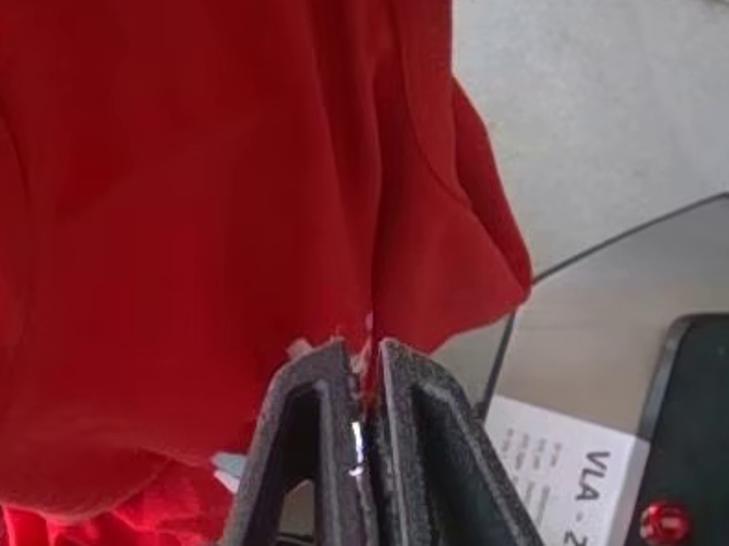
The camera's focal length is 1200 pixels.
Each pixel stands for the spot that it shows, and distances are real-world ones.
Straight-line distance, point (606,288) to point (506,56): 38.8 centimeters.
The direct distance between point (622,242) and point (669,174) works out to 31.0 centimeters.
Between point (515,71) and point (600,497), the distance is 48.3 centimeters.
